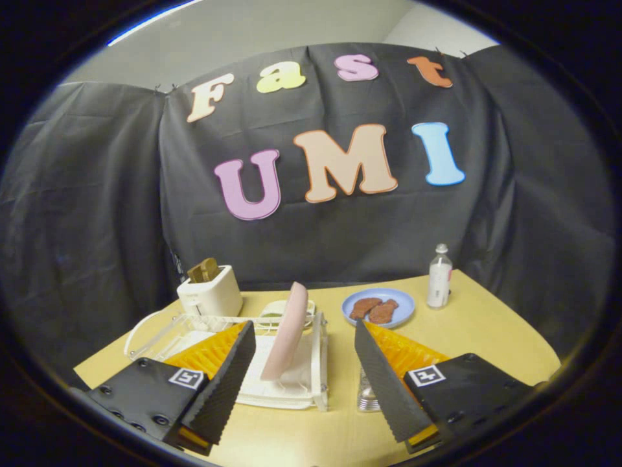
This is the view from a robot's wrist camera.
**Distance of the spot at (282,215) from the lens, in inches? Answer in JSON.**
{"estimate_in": 31.5}

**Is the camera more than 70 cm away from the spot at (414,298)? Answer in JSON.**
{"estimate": false}

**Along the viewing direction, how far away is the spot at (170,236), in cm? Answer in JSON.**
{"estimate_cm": 85.5}

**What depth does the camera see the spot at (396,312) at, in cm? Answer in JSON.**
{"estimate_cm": 48.5}

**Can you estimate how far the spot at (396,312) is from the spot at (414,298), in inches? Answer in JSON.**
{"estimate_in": 3.9}

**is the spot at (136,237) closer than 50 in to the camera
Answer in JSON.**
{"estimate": true}

